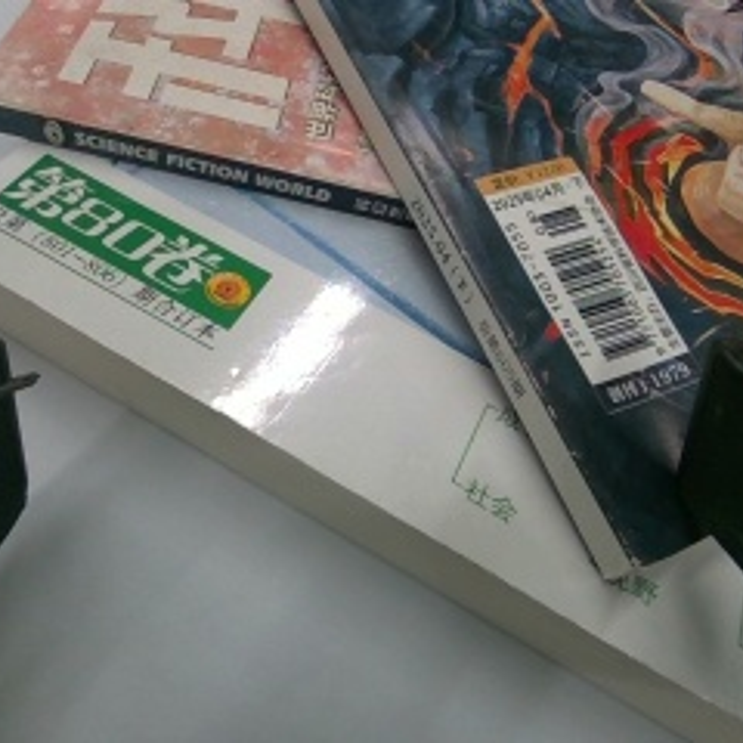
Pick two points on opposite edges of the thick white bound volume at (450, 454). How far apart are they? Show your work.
Actual size ≈ 3.3 cm
Edge pixels: (388, 560), (493, 384)
Size in the image = √((493 − 388)² + (560 − 384)²) = 205 px
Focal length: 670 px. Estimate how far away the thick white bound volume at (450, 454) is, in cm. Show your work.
Depth = focal length × actual size / size in the image = 670 × 3.3 / 205 = 10.8 cm
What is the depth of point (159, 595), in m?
0.102
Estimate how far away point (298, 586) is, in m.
0.106
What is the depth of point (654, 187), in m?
0.120
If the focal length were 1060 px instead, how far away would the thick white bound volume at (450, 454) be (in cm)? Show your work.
Depth = focal length × actual size / size in the image = 1060 × 3.3 / 205 = 17.1 cm
